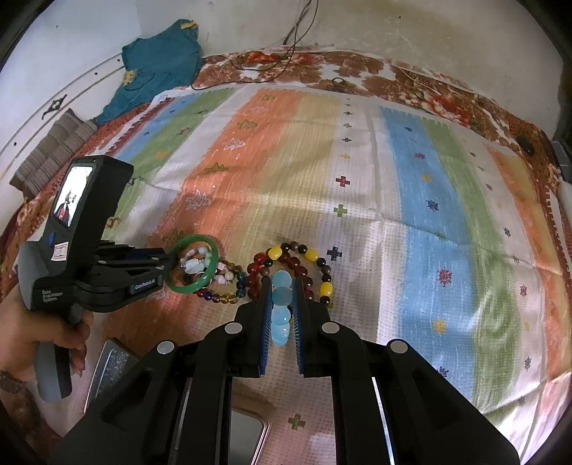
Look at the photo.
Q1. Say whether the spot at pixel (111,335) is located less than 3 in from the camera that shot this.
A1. No.

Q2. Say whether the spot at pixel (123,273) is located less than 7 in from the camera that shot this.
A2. Yes.

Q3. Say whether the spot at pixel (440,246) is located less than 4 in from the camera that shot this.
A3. No.

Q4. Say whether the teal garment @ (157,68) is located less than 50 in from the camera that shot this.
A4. Yes.

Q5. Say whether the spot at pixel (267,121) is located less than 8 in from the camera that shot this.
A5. No.

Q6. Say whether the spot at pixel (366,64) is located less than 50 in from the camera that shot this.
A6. Yes.

